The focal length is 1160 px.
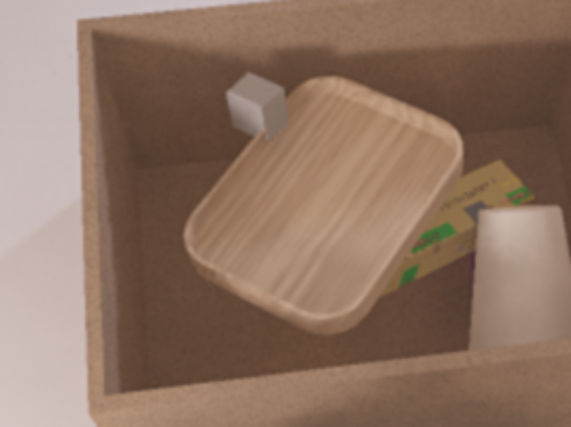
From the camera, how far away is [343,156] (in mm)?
877

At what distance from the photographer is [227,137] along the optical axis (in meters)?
1.022

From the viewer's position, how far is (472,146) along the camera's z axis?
1053 millimetres

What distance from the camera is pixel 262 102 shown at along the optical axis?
862 mm

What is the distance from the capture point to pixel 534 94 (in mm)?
1007

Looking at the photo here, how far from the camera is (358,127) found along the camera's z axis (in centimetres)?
89.1

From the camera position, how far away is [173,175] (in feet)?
3.453

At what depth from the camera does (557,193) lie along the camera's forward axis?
1028mm

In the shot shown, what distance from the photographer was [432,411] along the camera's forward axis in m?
0.818
